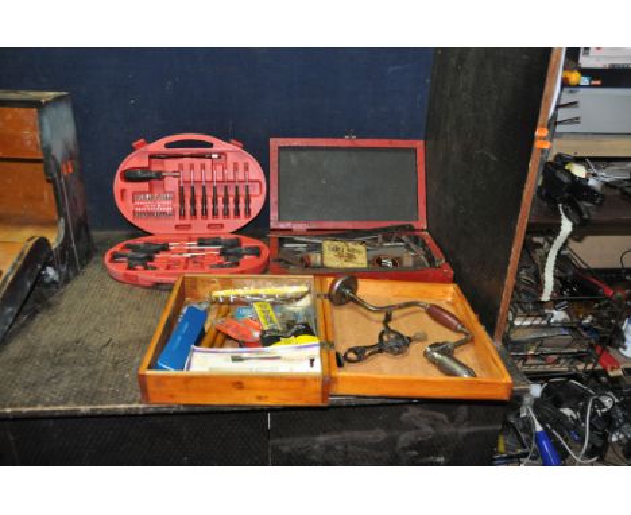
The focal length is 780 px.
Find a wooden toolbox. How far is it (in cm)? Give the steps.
Pixel: (333, 340)
Endpoints: (144, 356), (492, 348)
Size in the image = √((492 − 144)² + (356 − 348)²) = 348 px
Physical size ≈ 66.5 cm
Distance from the camera = focal length × physical size ÷ size in the image = 780 × 66.5 ÷ 348 = 149.1 cm
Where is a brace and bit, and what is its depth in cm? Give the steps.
Pixel: (399, 339)
Endpoints: (329, 297), (475, 374)
Size in the image = √((475 − 329)² + (374 − 297)²) = 165 px
Physical size ≈ 33.8 cm
Distance from the camera = focal length × physical size ÷ size in the image = 780 × 33.8 ÷ 165 = 159.8 cm
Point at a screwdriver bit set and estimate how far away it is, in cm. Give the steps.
Pixel: (188, 210)
Endpoints: (112, 275), (250, 155)
Size in the image = √((250 − 112)² + (275 − 155)²) = 183 px
Physical size ≈ 45.6 cm
Distance from the camera = focal length × physical size ÷ size in the image = 780 × 45.6 ÷ 183 = 194.4 cm
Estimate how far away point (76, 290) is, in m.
1.829
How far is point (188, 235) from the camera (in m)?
1.962
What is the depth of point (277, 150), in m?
2.003
